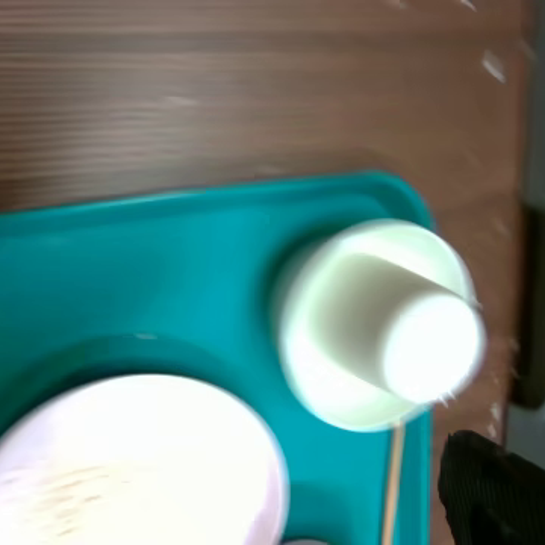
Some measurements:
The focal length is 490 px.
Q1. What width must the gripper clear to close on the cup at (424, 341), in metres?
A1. The cup at (424, 341): about 0.099 m.

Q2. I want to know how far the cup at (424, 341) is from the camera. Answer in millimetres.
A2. 233 mm from the camera.

